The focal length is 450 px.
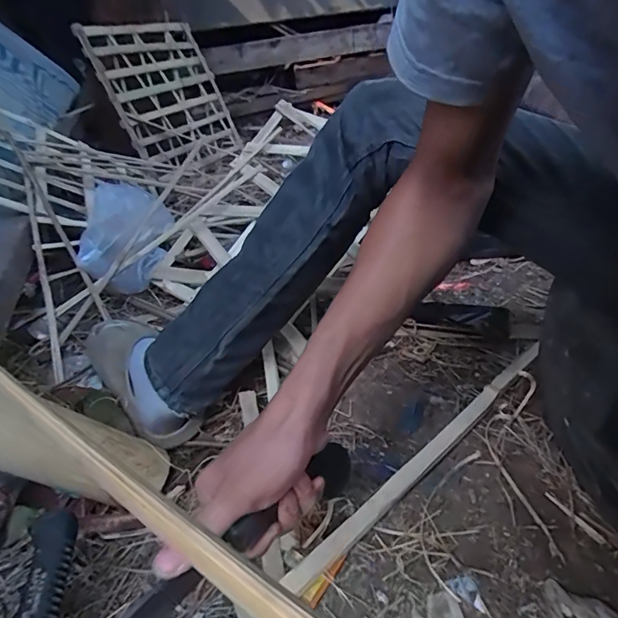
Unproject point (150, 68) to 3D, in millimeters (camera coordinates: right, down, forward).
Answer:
(-459, -698, 1310)

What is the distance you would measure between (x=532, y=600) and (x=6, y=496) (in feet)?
1.73

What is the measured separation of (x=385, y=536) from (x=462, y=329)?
0.36 meters

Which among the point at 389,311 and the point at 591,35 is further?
the point at 389,311

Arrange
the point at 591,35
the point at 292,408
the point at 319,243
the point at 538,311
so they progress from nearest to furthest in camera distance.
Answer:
1. the point at 591,35
2. the point at 292,408
3. the point at 319,243
4. the point at 538,311

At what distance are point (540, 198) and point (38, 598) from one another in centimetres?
55.0

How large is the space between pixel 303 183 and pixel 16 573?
49.9 centimetres

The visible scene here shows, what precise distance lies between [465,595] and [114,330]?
554 millimetres

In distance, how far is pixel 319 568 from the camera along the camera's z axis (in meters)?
0.40

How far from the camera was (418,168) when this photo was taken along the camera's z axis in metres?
0.38

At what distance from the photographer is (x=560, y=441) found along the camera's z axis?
1.588 ft

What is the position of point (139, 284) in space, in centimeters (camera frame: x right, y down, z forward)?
(-33.0, -4.8, 87.8)

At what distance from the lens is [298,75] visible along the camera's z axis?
200.4 centimetres

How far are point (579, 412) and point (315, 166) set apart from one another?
379 mm

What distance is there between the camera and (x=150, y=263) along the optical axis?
886 mm

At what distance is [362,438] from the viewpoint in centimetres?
52.9

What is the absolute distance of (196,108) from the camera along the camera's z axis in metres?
1.47

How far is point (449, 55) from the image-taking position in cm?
28.3

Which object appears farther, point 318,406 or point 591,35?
point 318,406

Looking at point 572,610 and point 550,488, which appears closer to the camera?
point 572,610

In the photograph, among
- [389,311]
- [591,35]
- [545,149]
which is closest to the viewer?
[591,35]

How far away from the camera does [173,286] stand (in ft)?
2.83

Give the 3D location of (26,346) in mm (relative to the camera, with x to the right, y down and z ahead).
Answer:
(-466, 62, 744)
